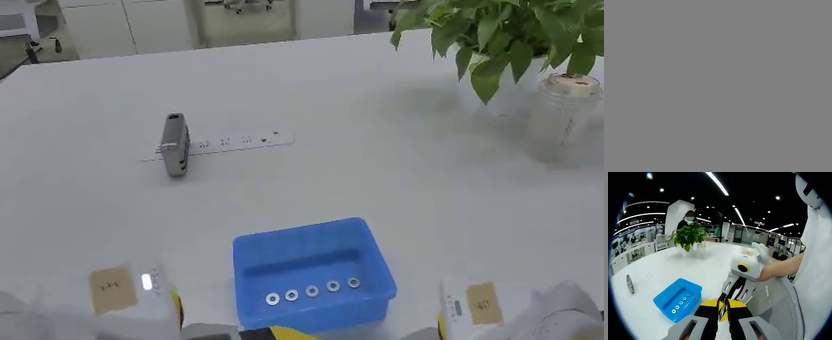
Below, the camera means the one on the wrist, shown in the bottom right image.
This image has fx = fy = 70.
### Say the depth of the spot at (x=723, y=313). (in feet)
approx. 0.5 ft

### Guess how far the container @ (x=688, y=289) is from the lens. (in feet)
approx. 0.9 ft

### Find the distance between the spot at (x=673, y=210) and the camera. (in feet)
approx. 6.2 ft

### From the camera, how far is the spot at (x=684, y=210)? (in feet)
approx. 7.2 ft

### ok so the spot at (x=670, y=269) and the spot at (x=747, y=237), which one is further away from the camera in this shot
the spot at (x=747, y=237)

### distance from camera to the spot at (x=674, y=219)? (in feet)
approx. 6.7 ft

